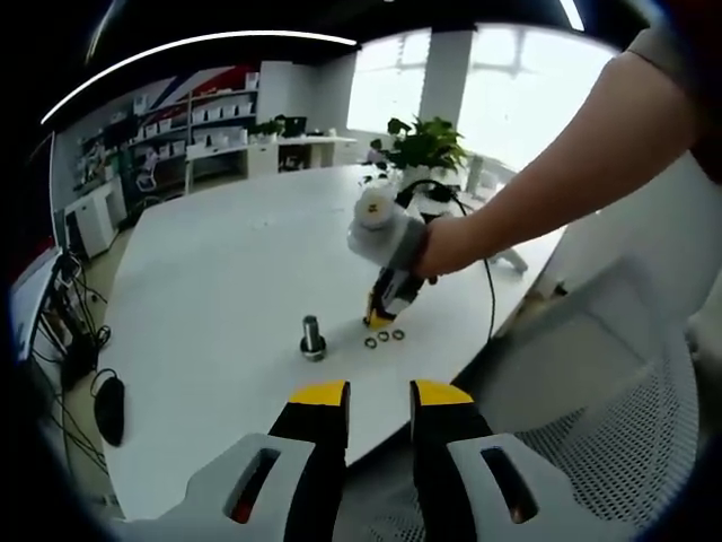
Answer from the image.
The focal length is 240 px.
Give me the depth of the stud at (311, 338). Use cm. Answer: 28.9 centimeters
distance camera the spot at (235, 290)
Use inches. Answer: 15.4 inches
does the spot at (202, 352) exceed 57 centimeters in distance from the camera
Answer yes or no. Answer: no
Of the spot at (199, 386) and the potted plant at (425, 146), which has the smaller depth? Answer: the spot at (199, 386)
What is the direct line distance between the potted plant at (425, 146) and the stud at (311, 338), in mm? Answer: 918 millimeters
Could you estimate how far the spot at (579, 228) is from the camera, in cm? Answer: 164.6 centimeters
